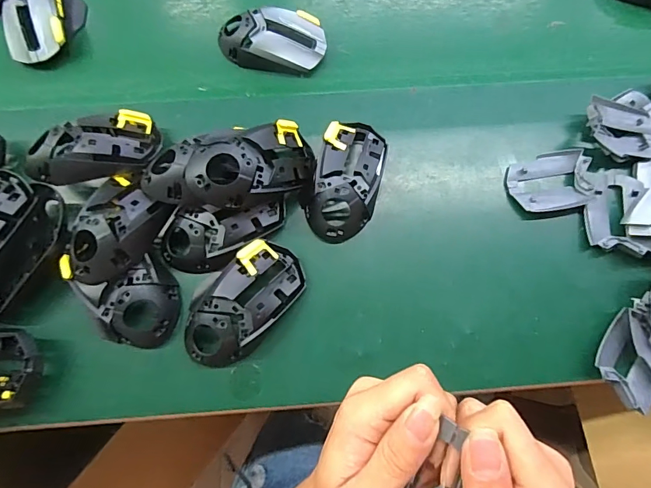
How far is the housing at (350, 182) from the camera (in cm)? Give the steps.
Opposite edges: (360, 122), (328, 243)
Physical size ~ 12.0 cm
Apparent size = sqrt((360 - 328)**2 + (243 - 122)**2) = 125 px
Focal length ~ 420 px
Depth = focal length * physical size / apparent size = 420 * 12.0 / 125 = 40.3 cm
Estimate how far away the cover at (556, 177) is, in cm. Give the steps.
Opposite edges: (504, 176), (590, 161)
Physical size ~ 8.6 cm
Apparent size = sqrt((590 - 504)**2 + (176 - 161)**2) = 87 px
Depth = focal length * physical size / apparent size = 420 * 8.6 / 87 = 41.5 cm
